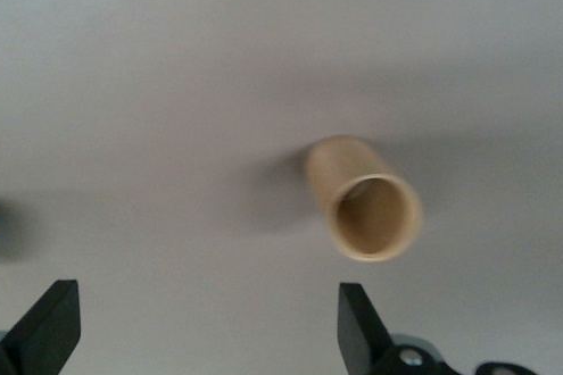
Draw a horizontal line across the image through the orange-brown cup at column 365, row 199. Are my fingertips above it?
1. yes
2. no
2
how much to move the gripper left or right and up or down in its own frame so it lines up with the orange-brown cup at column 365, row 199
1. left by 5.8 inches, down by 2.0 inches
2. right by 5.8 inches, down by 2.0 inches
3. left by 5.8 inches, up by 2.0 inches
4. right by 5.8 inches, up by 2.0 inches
2
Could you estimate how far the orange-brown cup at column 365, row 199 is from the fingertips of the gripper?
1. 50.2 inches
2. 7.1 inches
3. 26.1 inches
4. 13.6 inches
4
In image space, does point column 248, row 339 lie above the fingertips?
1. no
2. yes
1
